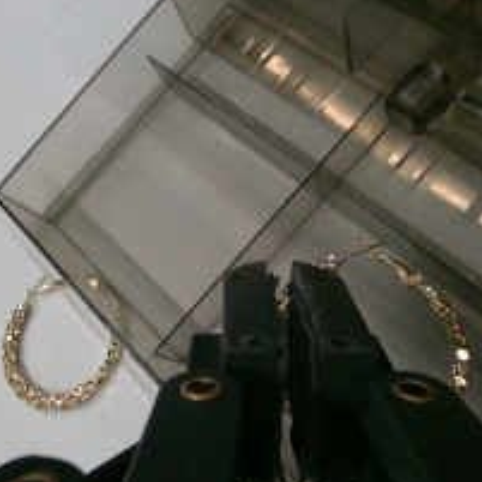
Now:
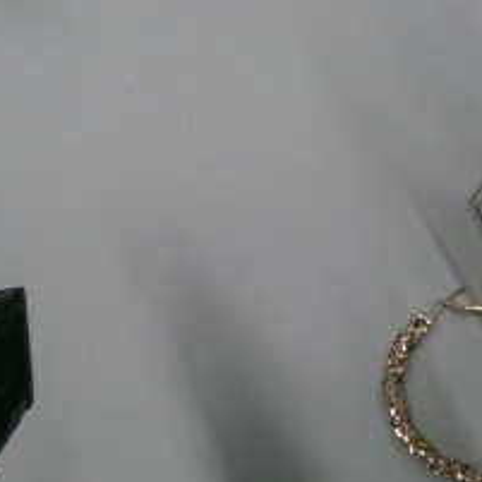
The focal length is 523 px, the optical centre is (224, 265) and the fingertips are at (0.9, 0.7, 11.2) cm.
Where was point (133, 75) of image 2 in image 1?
out of view
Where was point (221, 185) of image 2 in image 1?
out of view
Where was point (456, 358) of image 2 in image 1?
[48, 325]
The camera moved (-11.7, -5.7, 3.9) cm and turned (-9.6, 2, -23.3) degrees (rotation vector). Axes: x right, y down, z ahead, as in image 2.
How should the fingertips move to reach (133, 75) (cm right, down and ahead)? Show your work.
Match in image 1: out of view, so can't triangulate
Estimated depth ≈ 16.6 cm
Right of the camera = (x - centre x) × depth / focal length = (133 - 224) × 16.6 / 523 = -2.9 cm
Down from the camera = (y - centre y) × depth / focal length = (75 - 265) × 16.6 / 523 = -6.0 cm
From the fingertips = (right, down, depth) - fingertips = (-2.9, -6.0, 16.6) - (0.9, 0.7, 11.2) = (-3.8, -6.7, 5.4) cm
Would the fingertips close on that exact spot? no
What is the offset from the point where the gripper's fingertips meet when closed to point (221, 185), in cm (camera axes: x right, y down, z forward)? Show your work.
Match in image 1: out of view, so can't triangulate
Estimated depth ≈ 15.1 cm
Right of the camera = (x - centre x) × depth / focal length = (221 - 224) × 15.1 / 523 = -0.1 cm
Down from the camera = (y - centre y) × depth / focal length = (185 - 265) × 15.1 / 523 = -2.3 cm
From the fingertips = (right, down, depth) - fingertips = (-0.1, -2.3, 15.1) - (0.9, 0.7, 11.2) = (-1.0, -3.0, 3.9) cm
Would the fingertips close on that exact spot? no
